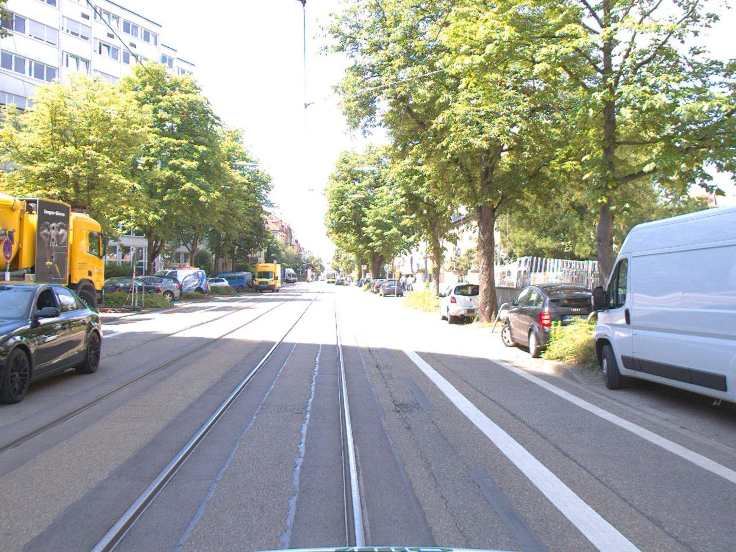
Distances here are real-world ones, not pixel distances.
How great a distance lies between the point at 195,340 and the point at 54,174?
18925mm

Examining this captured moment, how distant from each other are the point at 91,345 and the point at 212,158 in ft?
117

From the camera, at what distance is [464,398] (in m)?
10.1

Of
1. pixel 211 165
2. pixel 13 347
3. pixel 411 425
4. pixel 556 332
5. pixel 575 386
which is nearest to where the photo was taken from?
pixel 411 425

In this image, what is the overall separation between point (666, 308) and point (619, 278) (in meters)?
1.55

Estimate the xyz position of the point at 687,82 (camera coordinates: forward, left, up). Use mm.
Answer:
(12211, -5212, 3008)

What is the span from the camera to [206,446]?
22.6 feet

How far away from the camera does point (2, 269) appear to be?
22.5 m

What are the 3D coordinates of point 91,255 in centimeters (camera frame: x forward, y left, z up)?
(2626, 983, 67)

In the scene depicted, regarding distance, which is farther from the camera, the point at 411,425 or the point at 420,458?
the point at 411,425

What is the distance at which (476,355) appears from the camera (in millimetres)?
16716

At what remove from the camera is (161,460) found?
626 centimetres

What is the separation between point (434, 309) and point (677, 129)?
2151 cm

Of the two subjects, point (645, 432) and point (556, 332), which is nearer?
point (645, 432)

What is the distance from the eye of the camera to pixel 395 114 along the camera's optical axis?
1015 inches

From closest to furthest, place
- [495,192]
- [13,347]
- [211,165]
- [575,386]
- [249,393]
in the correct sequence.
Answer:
[13,347] → [249,393] → [575,386] → [495,192] → [211,165]

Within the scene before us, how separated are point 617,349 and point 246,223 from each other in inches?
2440

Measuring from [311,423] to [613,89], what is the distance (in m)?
8.77

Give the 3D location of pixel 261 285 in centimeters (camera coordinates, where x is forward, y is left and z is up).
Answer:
(7358, 1051, -90)

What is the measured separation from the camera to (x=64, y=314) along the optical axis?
10.3 metres

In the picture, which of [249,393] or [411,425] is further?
[249,393]

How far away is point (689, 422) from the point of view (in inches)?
356

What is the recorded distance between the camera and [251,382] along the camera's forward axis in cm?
1144
